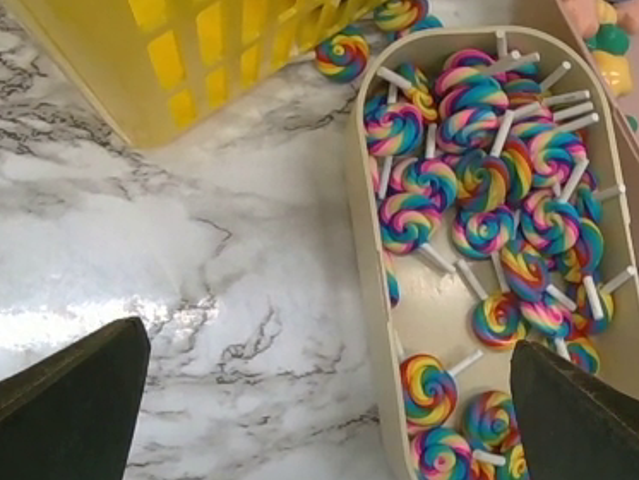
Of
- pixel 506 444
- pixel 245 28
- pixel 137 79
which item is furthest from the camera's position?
pixel 506 444

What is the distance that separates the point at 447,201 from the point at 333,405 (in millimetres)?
94

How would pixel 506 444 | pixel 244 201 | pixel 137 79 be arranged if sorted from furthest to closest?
pixel 244 201
pixel 506 444
pixel 137 79

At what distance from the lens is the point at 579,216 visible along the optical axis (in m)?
0.27

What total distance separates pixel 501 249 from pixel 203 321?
4.82 inches

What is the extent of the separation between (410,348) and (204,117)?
0.400ft

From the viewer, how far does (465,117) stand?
0.26 m

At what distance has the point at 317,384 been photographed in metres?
0.27

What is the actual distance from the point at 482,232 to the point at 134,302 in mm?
142

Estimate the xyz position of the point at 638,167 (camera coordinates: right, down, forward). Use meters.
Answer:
(0.126, -0.029, 0.261)

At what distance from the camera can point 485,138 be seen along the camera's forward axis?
268 mm

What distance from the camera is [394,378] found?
22.9 cm

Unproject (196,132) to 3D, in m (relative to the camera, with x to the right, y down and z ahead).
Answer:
(-0.050, -0.044, 0.281)

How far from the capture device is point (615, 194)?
254 mm

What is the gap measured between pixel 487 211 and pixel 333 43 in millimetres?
98

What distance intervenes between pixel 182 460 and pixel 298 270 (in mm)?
87

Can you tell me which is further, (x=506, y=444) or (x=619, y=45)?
(x=619, y=45)

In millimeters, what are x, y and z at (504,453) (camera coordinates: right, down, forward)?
(72, 83, 255)

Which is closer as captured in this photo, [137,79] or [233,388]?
[137,79]

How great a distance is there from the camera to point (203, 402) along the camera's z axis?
0.26 metres

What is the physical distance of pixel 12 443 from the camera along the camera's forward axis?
0.09 metres

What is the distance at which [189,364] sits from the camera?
0.26 meters
